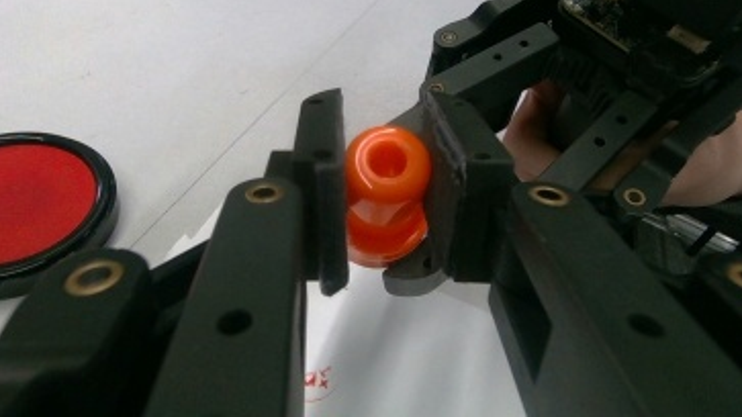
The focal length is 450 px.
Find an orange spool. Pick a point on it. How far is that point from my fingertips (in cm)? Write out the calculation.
Where the fingertips would meet: at (371, 152), depth ~ 10.8 cm
Orange spool: at (385, 154), depth ~ 10.0 cm
Ahead = object depth - fingertip depth = 10.0 - 10.8 = -0.8 cm
Right of the fingertips ~ 0.3 cm
Down from the fingertips ~ 0.1 cm
Total distance = sqrt(ahead**2 + right**2 + down**2) = sqrt((-0.8)**2 + 0.3**2 + 0.1**2) = 0.9 cm
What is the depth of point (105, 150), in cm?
20.0
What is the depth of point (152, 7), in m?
0.28
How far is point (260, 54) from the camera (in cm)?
27.5
